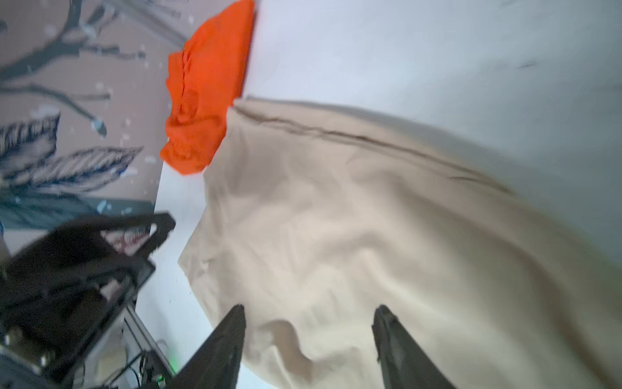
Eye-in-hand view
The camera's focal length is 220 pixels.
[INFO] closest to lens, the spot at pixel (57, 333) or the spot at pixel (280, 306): the spot at pixel (57, 333)
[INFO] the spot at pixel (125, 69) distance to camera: 57.6cm
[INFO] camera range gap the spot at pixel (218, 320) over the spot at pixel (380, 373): 15.2cm
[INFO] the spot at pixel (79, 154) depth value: 52.6cm
